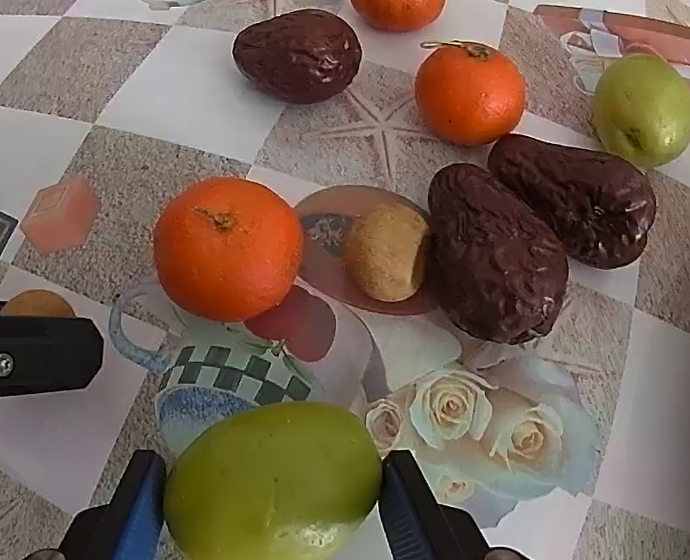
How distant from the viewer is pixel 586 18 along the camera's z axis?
7.68 inches

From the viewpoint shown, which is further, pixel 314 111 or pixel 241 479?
pixel 314 111

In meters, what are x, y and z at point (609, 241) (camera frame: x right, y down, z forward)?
(0.074, -0.012, 0.133)

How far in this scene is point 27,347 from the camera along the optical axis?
0.314 ft

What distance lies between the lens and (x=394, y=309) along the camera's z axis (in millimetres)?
147

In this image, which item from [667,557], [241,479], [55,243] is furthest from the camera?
[55,243]

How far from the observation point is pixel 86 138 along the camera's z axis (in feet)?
0.556

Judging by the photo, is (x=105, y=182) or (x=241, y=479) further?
(x=105, y=182)

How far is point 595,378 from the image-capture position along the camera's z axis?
13.9 cm

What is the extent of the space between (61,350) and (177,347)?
3.7cm

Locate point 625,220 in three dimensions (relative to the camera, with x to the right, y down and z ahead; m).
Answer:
(0.077, -0.017, 0.129)

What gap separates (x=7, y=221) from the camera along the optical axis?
157 mm

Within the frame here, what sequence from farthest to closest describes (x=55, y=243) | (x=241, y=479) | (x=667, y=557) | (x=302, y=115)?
1. (x=302, y=115)
2. (x=55, y=243)
3. (x=667, y=557)
4. (x=241, y=479)

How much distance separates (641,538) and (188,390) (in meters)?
0.138

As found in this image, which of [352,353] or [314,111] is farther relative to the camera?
[314,111]

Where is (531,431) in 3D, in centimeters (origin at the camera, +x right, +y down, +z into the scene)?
(5.2, 4.0, 13.3)

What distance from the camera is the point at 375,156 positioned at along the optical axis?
0.166 metres

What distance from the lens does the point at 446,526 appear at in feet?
0.280

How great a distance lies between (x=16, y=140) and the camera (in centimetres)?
17.1

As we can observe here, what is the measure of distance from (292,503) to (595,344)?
0.332 ft

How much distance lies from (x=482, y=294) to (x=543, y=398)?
1.60 inches

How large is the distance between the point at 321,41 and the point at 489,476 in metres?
0.135

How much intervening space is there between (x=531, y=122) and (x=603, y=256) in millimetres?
62
